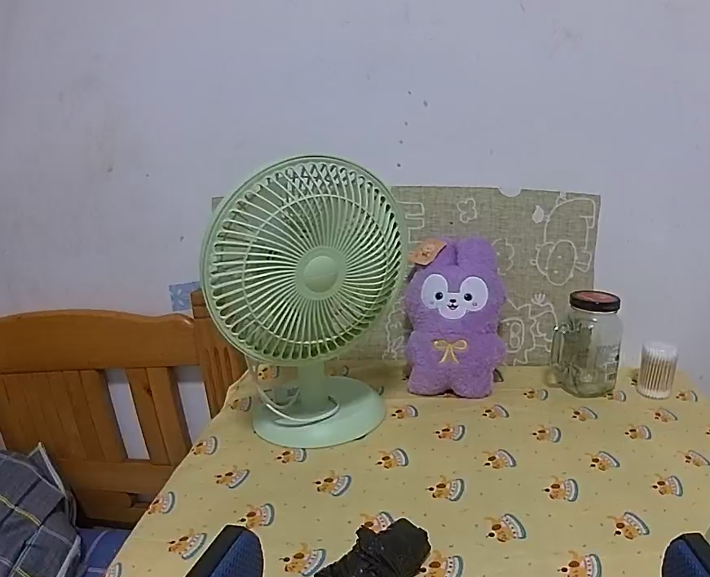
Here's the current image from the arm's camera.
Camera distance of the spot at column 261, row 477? Approximately 50.6 cm.
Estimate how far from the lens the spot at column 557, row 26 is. Approximately 63.3 cm.
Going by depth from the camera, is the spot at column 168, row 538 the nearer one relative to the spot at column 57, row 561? Yes.
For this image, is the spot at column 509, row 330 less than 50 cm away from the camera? No.
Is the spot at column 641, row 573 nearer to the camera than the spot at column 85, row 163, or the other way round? The spot at column 641, row 573.
